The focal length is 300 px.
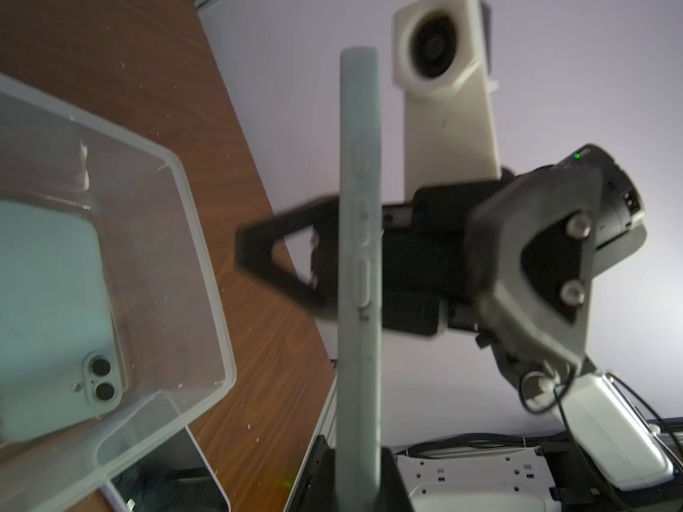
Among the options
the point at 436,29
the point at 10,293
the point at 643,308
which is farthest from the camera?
the point at 643,308

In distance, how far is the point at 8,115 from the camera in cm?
19.9

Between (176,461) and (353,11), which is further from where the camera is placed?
(353,11)

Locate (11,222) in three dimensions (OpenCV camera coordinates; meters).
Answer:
(-0.234, -0.022, 0.222)

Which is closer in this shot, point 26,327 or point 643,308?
point 26,327

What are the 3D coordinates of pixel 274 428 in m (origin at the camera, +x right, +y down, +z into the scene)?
(-0.095, 0.231, 0.421)

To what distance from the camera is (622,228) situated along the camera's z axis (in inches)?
6.80

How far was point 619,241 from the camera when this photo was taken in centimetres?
17.9

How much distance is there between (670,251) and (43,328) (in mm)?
819

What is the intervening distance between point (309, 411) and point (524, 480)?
0.324m

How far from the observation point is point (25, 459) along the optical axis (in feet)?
0.635

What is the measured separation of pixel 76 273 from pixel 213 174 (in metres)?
0.255

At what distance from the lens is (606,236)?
173 mm

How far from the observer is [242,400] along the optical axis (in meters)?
0.384

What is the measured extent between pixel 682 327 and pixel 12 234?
2.950ft

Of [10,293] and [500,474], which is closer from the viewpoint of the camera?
[10,293]

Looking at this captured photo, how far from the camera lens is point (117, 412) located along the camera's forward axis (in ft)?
0.811

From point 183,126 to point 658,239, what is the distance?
0.764m

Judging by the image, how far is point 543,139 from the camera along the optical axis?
0.507 metres

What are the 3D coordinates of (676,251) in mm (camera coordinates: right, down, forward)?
(559, -6, 498)

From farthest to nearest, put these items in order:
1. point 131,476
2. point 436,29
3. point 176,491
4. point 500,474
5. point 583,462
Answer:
point 500,474, point 583,462, point 176,491, point 131,476, point 436,29

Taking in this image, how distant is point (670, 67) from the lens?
1.473 ft

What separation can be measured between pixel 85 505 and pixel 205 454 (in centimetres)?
10.9
